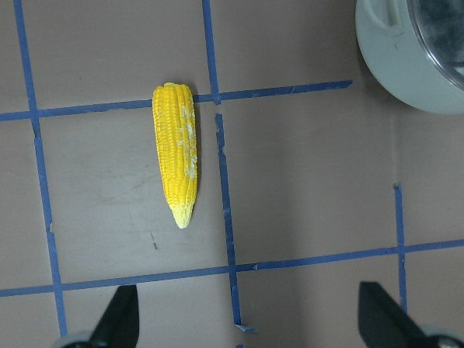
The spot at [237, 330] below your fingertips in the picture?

Yes.

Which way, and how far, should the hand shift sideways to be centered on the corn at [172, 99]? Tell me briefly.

About 6.7 cm left, I think.

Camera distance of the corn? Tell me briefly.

Approximately 43.9 cm.

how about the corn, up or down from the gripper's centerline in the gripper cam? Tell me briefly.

Move up in the image.

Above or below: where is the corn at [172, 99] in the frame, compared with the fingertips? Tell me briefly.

In the frame, the corn at [172, 99] is above the fingertips.

